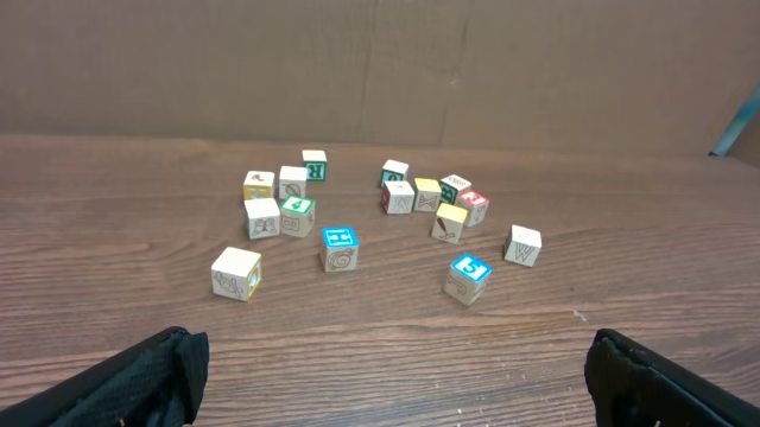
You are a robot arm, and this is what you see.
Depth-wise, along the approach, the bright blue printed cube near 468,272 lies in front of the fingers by 22 cm.
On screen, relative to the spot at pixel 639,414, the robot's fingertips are higher.
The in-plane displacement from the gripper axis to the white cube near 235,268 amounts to 12 cm to the left and 10 cm down.
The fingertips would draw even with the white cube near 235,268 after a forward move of 19 cm.
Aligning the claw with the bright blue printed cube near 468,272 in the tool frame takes 8 cm to the right and 13 cm down.
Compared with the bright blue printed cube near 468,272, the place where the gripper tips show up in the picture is lower.
